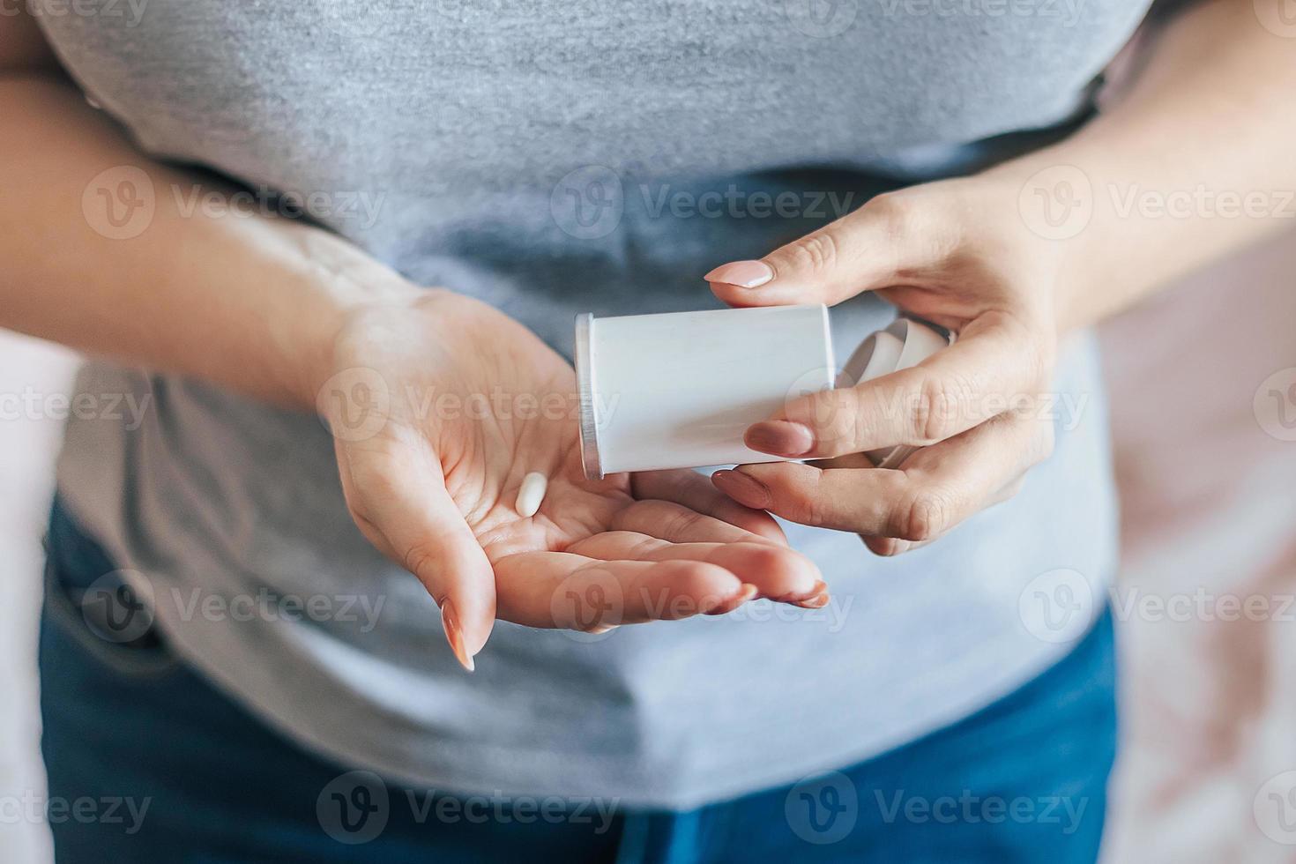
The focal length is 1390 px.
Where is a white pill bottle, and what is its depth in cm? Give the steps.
Position in the image: (716, 380)
Edges: (581, 403), (946, 341)
Apparent size = sqrt((946 - 581)^2 + (403 - 341)^2) = 370 px
Real size ≈ 8.3 cm
Depth = focal length * real size / apparent size = 1390 * 8.3 / 370 = 31.2 cm
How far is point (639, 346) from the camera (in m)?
0.31
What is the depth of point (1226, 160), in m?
0.35
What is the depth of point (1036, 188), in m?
0.34
